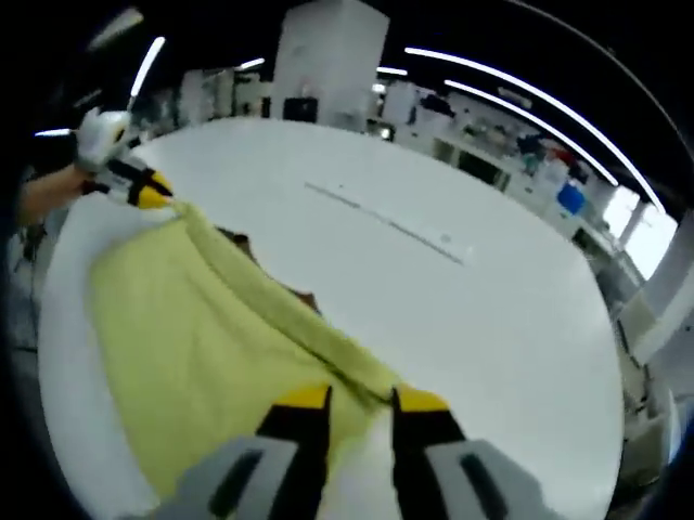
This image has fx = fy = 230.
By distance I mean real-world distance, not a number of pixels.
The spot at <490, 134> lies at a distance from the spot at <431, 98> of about 219.2 cm.
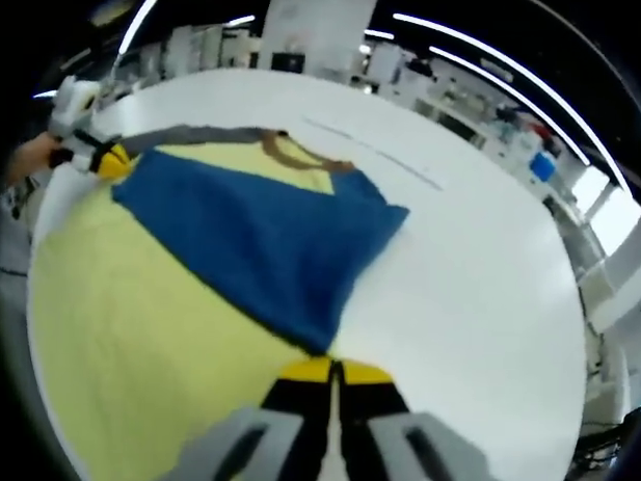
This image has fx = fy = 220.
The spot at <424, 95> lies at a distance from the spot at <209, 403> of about 256.3 cm.
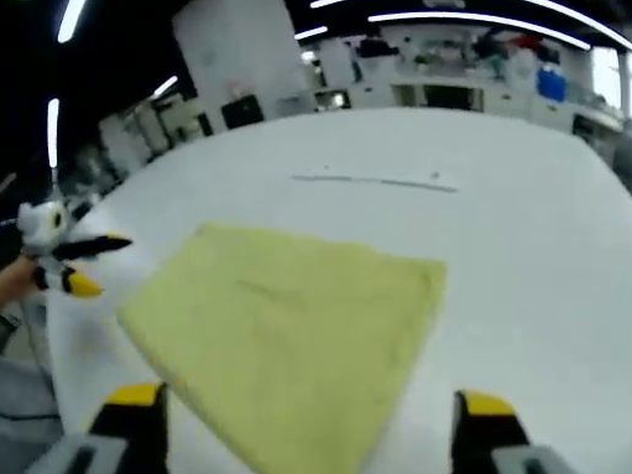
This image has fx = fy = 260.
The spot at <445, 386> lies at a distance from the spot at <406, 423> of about 3.8 cm.
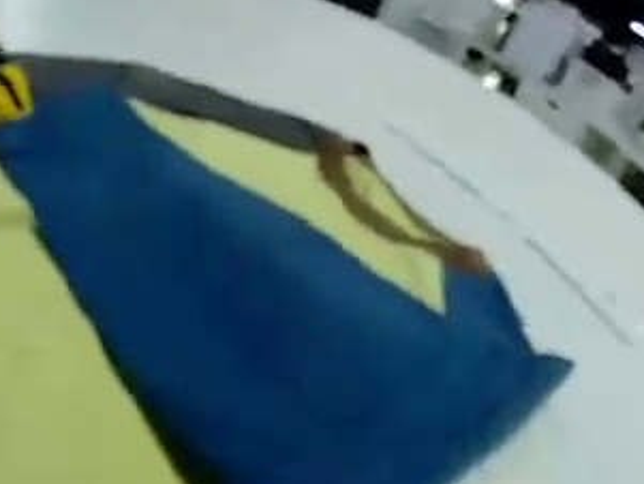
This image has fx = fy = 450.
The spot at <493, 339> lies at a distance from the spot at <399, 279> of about 5.6 cm.
